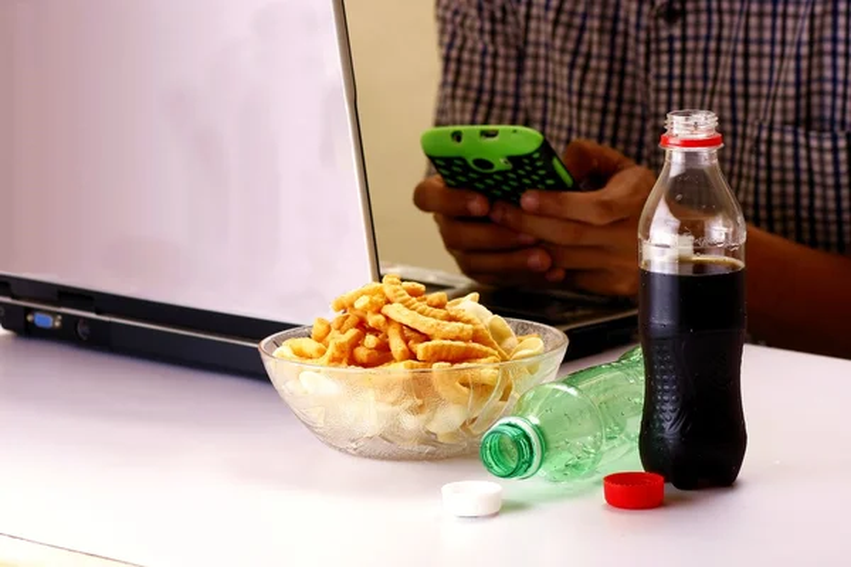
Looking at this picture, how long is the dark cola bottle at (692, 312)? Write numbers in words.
eight inches
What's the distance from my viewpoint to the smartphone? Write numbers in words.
fifty-four inches
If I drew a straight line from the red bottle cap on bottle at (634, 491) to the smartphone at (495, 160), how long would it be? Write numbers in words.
fifteen inches
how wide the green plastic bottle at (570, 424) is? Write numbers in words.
two inches
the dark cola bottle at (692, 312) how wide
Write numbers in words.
two inches
